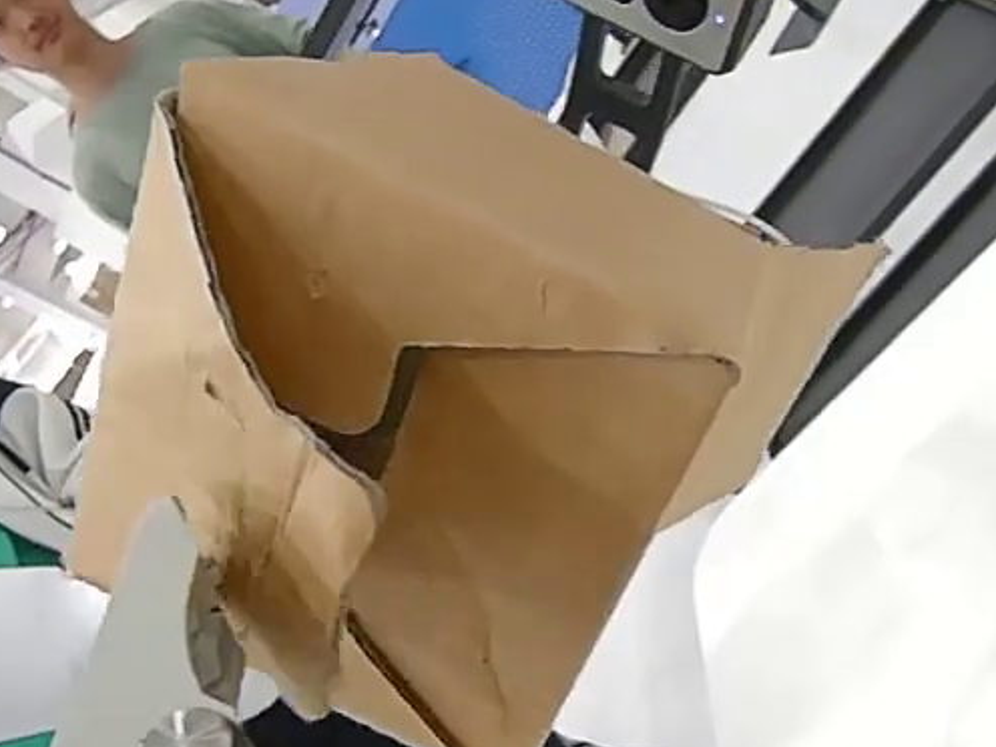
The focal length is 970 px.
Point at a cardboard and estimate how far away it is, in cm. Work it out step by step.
Location: (426, 358)
Endpoints: (122, 280), (677, 515)
Size in pixels = sqrt((677 - 122)^2 + (515 - 280)^2) = 603 px
Actual size ≈ 8.6 cm
Distance from the camera = focal length * actual size / size in pixels = 970 * 8.6 / 603 = 13.8 cm
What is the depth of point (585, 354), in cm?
12.7
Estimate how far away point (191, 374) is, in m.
0.136
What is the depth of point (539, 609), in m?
0.146
